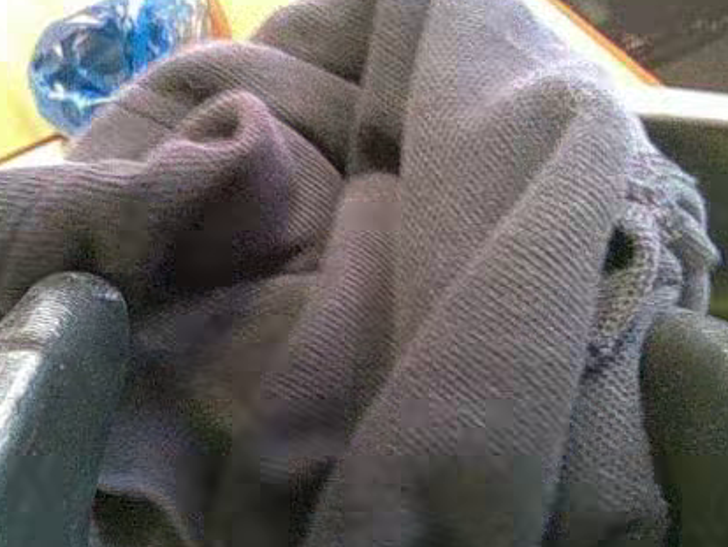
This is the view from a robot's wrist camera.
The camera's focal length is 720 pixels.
Operator: Camera distance of the bunched dark grey knit garment at (429, 310)? Give it in centimetres.
Robot: 8.3 cm.
Operator: Camera-to-point at (602, 192) range? Give it in centimetres.
Robot: 8.3 cm.
Operator: In this picture, how far from the camera is the point at (196, 178)? Give it in centimetres.
Robot: 9.5 cm.
Operator: depth from camera for the point at (81, 257)
Give it in centimetres.
Robot: 9.4 cm.
Operator: Camera-to-point at (101, 475) range? Give it in centimetres.
Robot: 9.0 cm.
Operator: quick q: the point at (48, 20) under 60 cm from the cam?
Robot: No.
Operator: How far is it from the point at (621, 306) over to the bunched dark grey knit garment at (429, 310)? Give it in centimetres.
Robot: 2.3 cm.
